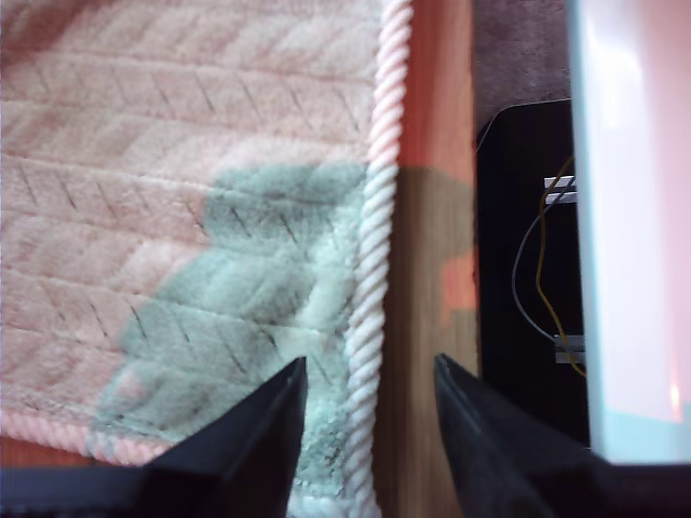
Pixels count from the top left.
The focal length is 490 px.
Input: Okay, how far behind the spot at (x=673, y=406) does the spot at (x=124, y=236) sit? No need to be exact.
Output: Depth difference is 33 mm.
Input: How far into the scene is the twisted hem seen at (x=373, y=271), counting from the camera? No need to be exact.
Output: Depth: 157 mm.
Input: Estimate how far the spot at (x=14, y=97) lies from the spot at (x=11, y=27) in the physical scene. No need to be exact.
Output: About 27 mm, straight-line.
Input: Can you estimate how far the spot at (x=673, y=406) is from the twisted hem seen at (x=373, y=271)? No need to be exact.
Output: I get 95 mm.
